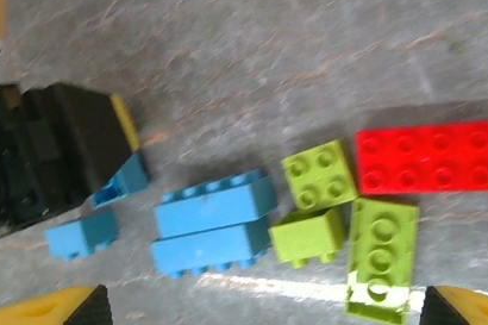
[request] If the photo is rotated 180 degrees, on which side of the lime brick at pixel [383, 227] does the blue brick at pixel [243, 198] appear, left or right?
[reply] right
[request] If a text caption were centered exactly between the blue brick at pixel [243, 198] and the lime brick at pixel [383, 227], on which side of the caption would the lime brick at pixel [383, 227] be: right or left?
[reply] right
